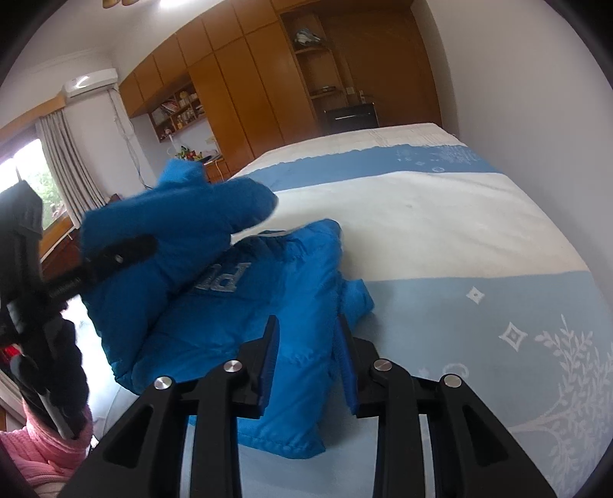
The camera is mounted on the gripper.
The camera sees pixel 307,77 at a depth of 1.80 metres.
The distance from the camera to pixel 184,116 comes out to 2.27 metres.
Relative to the camera, pixel 444,163 sits at a depth of 0.49 metres.
Looking through the camera, pixel 280,433 is about 0.12 metres away.
Of pixel 266,159 and pixel 181,128, the one with the larger depth is pixel 181,128.
